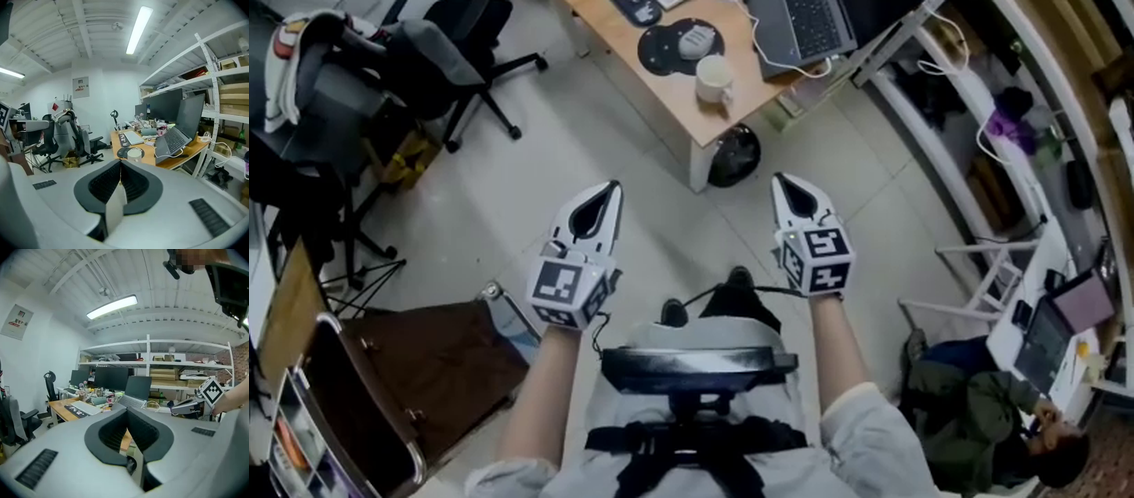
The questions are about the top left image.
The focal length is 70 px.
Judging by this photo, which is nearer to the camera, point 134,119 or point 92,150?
point 92,150

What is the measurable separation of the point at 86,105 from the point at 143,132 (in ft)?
5.598

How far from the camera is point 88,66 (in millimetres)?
1631

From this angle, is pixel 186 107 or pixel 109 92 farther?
pixel 109 92

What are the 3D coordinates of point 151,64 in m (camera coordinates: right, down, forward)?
(0.993, -2.148, 2.121)

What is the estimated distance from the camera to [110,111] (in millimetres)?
2112

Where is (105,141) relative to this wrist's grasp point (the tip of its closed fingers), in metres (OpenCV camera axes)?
(-0.571, 0.464, 1.995)

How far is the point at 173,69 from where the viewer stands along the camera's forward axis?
3.660ft

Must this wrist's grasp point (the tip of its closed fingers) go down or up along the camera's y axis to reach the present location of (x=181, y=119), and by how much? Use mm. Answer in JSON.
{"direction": "up", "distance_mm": 87}

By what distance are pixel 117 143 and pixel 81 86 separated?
1.896 metres

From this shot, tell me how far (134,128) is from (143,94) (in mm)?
1264

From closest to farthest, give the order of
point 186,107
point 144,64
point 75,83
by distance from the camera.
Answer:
point 186,107, point 75,83, point 144,64

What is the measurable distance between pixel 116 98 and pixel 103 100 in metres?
0.389

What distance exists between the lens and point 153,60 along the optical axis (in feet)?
6.478

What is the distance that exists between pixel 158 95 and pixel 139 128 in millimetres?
586

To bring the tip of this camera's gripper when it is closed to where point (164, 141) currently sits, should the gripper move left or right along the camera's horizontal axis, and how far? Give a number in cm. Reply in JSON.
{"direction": "right", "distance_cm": 34.3}

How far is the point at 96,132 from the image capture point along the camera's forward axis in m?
2.005

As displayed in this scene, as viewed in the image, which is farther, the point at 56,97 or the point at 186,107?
the point at 56,97

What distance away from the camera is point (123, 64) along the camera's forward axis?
2.023 meters

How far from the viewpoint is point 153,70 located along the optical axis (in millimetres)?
2158

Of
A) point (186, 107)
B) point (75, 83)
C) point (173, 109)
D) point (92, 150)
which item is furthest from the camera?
point (75, 83)

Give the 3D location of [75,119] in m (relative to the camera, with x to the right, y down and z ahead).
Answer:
(-0.786, -0.081, 1.030)

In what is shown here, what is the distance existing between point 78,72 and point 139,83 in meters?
1.924

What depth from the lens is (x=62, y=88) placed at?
1.718m

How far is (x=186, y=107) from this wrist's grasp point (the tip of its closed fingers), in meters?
0.598

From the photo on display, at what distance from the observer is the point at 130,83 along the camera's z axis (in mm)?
2165

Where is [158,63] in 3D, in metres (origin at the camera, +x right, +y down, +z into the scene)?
(1.103, -1.899, 1.809)
